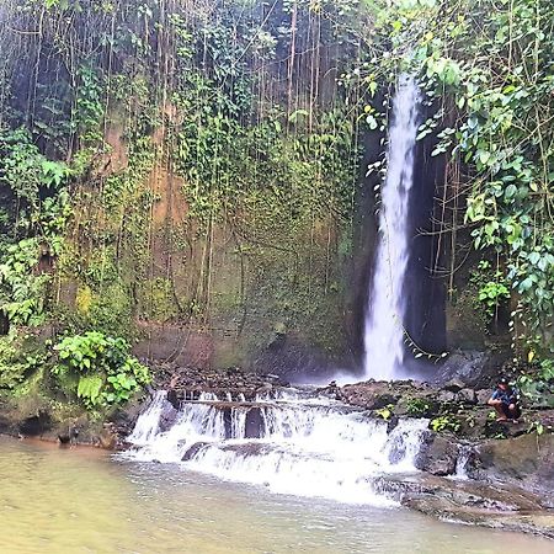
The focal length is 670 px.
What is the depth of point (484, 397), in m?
9.383
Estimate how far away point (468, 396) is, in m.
9.156
